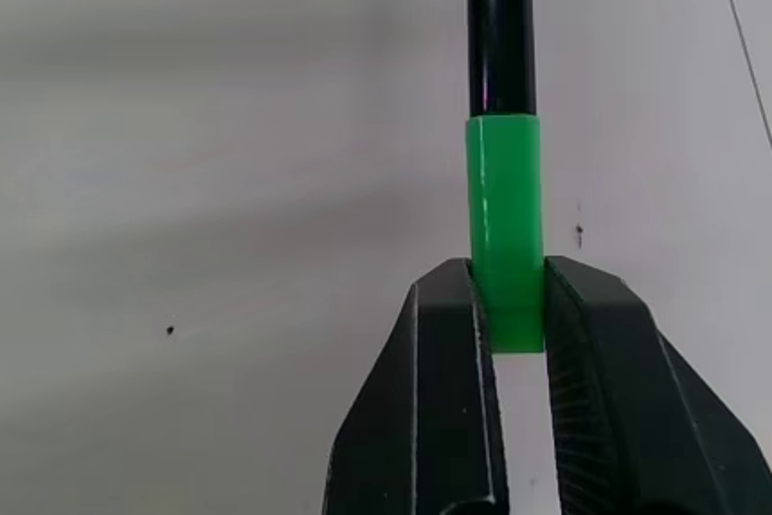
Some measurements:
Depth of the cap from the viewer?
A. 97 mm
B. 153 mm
A
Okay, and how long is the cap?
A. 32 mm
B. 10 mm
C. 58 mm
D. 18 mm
A
